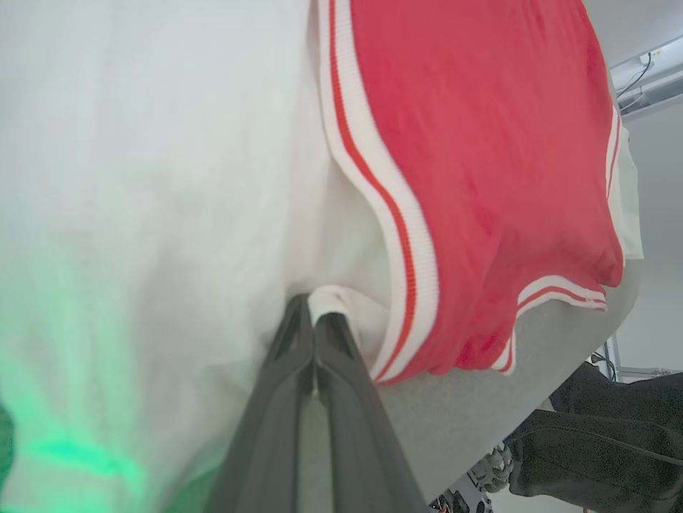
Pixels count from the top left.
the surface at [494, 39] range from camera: 183 millimetres
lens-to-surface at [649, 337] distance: 1270 millimetres
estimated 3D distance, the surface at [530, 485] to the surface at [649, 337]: 1047 millimetres
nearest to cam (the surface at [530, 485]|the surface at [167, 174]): The surface at [167, 174]
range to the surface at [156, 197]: 71 millimetres
